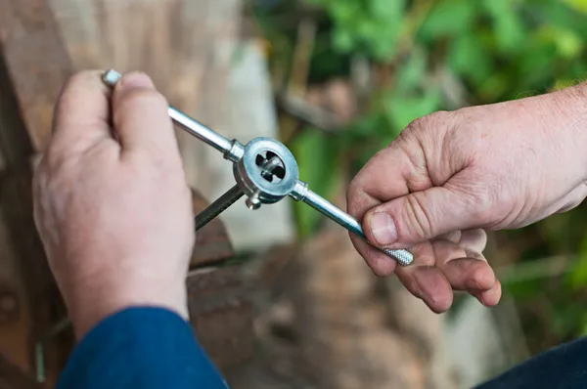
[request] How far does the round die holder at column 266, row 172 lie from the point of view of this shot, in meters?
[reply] About 0.577 meters.
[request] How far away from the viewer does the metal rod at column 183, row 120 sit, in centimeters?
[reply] Looks like 56.8 centimeters.
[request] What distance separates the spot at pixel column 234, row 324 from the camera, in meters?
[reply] Close to 0.711 meters.
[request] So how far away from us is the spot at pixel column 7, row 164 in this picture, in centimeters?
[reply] 72.0 centimeters or so.
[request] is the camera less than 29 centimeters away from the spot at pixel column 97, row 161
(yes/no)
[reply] no
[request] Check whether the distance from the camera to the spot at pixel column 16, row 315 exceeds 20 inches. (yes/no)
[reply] yes
